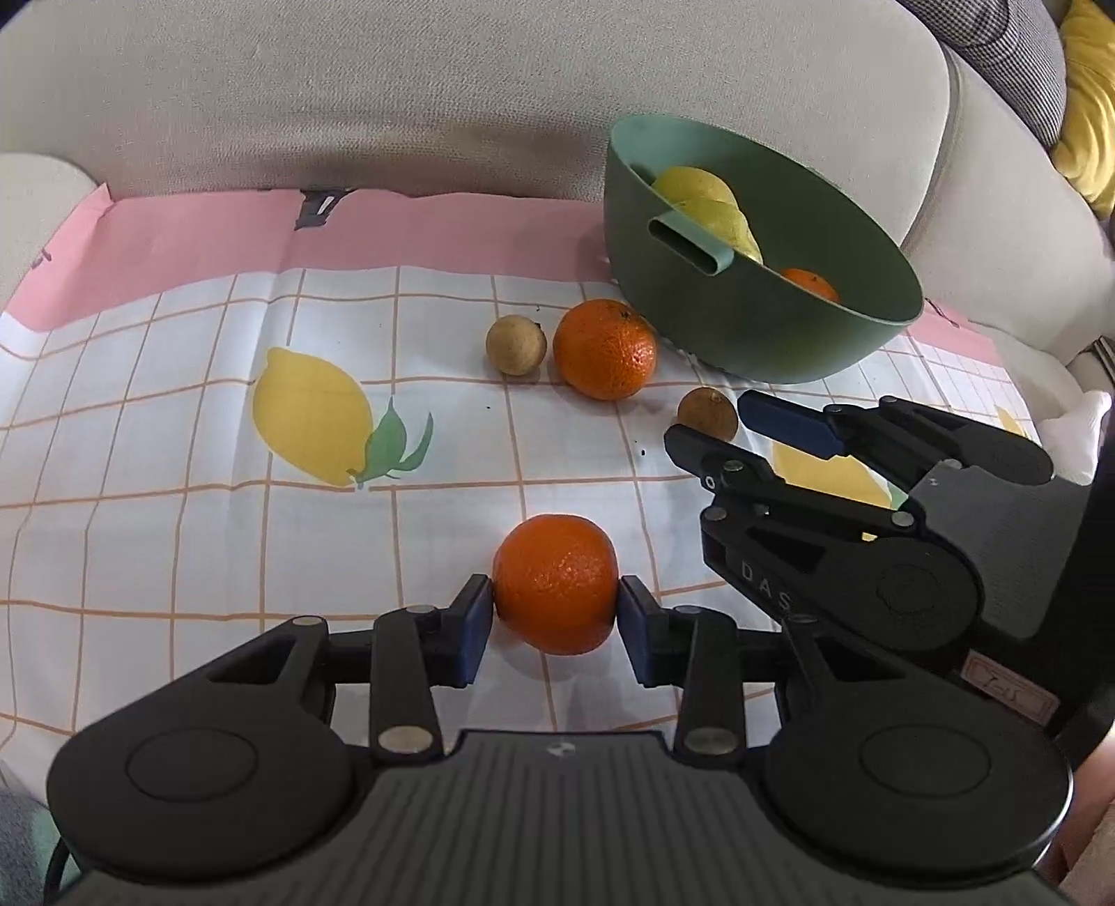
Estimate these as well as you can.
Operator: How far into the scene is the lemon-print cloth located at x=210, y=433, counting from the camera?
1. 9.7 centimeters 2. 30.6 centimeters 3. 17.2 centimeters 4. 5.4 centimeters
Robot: 3
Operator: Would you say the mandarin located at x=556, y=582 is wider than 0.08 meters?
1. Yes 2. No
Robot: 2
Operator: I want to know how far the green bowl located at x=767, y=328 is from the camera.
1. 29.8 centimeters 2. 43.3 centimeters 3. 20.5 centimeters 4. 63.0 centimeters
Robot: 3
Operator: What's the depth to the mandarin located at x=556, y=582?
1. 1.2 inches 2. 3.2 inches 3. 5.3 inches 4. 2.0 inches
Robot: 3
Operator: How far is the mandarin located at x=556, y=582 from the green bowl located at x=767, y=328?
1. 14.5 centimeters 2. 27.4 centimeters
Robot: 1
